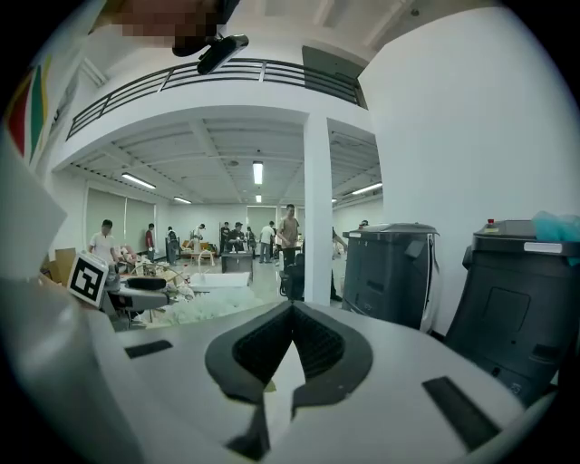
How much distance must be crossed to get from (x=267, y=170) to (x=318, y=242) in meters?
2.818

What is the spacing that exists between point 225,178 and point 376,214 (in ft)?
15.282

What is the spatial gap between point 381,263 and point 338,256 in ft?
14.392

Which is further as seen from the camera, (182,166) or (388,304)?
(182,166)

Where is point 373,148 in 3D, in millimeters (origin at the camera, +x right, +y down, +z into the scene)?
(1538, -1612, 2131)

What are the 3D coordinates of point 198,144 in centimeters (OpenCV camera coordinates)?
(-167.4, -158.9, 192.2)

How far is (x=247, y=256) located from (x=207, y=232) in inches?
88.14

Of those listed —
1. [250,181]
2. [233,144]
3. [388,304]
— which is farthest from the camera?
[250,181]

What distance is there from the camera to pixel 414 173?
3.520ft

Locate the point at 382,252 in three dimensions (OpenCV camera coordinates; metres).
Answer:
(0.515, 0.110, 0.697)

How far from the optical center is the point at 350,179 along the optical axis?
3860 mm

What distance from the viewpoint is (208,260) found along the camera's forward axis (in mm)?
4857

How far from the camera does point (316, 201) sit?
4.190 feet

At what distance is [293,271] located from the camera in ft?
5.451

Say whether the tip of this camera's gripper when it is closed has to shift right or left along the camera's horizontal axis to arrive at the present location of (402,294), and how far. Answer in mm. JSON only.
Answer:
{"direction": "right", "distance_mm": 644}

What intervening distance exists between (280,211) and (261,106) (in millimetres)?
3378

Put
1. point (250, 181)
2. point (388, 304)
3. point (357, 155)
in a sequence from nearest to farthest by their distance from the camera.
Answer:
point (388, 304) < point (357, 155) < point (250, 181)

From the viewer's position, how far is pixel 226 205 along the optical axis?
4515 millimetres

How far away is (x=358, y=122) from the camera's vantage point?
140.8 cm

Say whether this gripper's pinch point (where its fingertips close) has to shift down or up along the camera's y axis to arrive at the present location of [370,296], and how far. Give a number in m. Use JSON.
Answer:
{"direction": "down", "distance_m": 0.349}

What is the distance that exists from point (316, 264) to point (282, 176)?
10.329 ft

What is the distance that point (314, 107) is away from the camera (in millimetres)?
1265

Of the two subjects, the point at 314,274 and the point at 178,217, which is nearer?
the point at 314,274

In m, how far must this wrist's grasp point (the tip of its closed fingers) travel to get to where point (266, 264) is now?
4.815

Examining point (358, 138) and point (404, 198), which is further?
point (358, 138)

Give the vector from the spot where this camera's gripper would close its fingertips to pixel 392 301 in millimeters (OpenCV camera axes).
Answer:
(587, 341, 534)

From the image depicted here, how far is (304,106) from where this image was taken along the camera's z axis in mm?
1238
